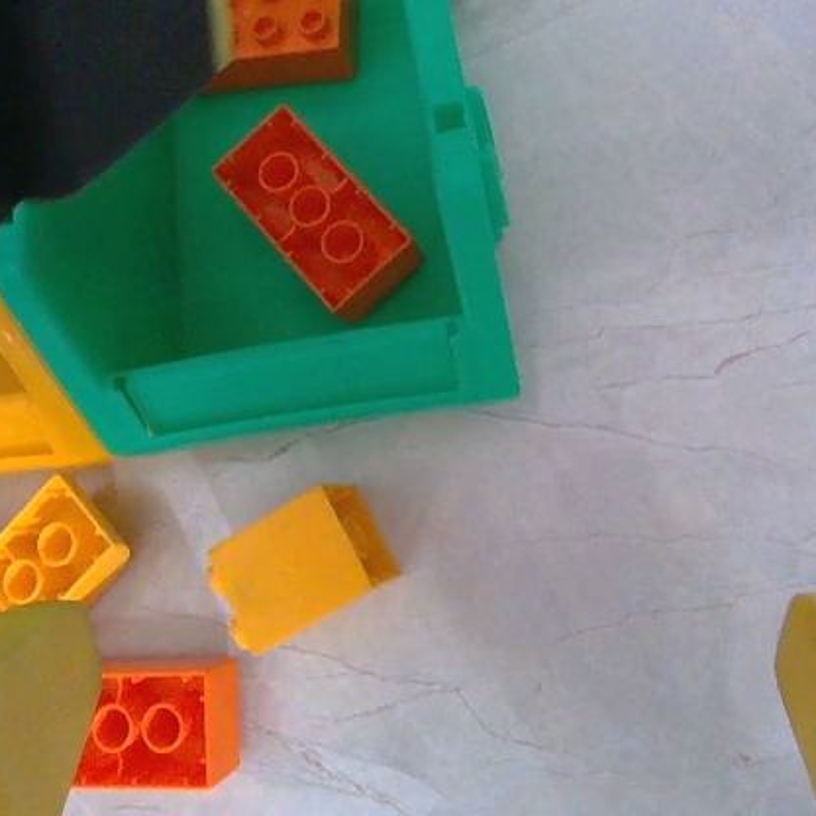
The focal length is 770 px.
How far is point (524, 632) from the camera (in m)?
0.220
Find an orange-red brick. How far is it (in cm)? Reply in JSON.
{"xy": [318, 208], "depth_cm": 24.0}
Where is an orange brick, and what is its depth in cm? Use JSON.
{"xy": [157, 728], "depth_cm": 22.0}
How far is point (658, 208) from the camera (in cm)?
23.4
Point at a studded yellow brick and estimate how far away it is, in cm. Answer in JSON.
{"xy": [30, 552], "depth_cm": 24.0}
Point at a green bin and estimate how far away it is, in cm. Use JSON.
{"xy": [295, 395], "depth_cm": 20.6}
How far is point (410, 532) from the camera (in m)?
0.233
